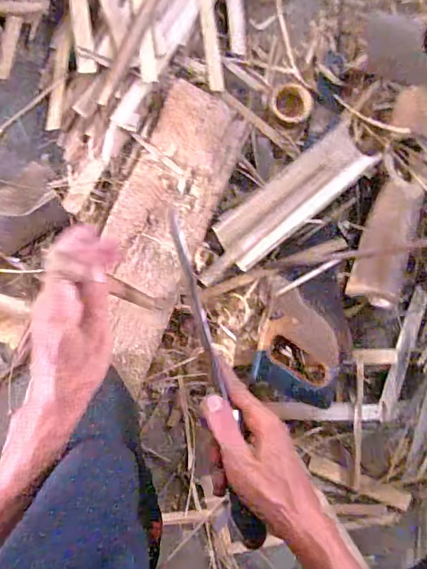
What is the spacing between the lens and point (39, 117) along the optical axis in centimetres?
58.6

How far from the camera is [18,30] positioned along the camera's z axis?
58.4 centimetres

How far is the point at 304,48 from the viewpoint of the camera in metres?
0.64

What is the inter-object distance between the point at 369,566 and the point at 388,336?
304 millimetres

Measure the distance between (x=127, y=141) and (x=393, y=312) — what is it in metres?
0.43

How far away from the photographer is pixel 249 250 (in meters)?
0.58

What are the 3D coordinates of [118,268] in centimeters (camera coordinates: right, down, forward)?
(-11.8, -2.0, 54.0)

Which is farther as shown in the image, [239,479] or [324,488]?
[324,488]

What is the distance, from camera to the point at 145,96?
22.49 inches

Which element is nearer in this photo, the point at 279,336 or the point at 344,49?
the point at 279,336

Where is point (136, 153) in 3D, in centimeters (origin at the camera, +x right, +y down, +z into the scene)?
(-10.4, -17.7, 58.5)

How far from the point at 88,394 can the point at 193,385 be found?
25.2cm

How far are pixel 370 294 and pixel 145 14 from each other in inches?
19.23

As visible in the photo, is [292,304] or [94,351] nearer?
[94,351]

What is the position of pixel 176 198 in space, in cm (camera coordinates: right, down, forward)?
(-4.8, -11.0, 55.7)

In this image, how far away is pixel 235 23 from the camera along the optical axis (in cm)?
62.4

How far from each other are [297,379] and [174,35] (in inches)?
19.27

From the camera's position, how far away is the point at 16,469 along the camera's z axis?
0.31 m

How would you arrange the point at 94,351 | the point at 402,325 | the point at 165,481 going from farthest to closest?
1. the point at 402,325
2. the point at 165,481
3. the point at 94,351

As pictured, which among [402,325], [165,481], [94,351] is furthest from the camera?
[402,325]

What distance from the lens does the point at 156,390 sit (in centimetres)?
55.9

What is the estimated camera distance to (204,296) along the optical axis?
0.57m

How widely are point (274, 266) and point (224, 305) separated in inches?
3.32
